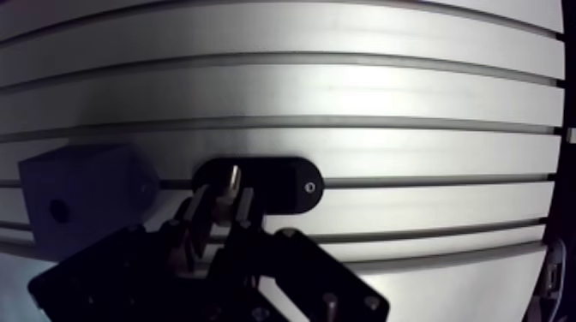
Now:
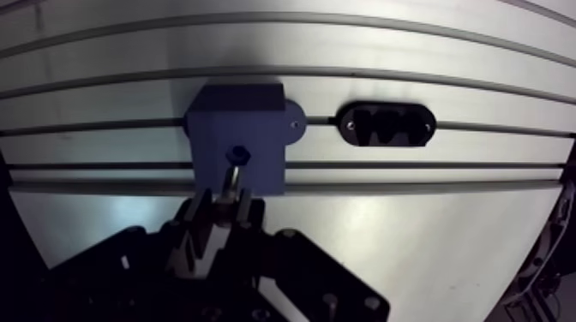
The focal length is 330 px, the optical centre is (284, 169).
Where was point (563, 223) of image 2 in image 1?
[555, 295]
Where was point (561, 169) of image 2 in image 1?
[542, 226]
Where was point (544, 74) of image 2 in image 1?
[489, 98]
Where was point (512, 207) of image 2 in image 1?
[473, 286]
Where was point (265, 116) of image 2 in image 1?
[75, 167]
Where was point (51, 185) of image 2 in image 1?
out of view
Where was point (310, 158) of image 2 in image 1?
hidden
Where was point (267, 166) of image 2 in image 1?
[86, 226]
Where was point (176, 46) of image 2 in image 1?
[45, 106]
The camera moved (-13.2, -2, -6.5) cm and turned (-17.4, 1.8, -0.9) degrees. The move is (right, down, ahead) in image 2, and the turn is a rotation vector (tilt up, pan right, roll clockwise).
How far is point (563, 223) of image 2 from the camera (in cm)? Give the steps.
In image 1: (555, 295)
Lens distortion: too large to triangulate
Depth ≈ 37.8 cm
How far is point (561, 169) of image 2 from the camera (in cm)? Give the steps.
In image 1: (542, 226)
Lens distortion: too large to triangulate
Depth ≈ 35.9 cm
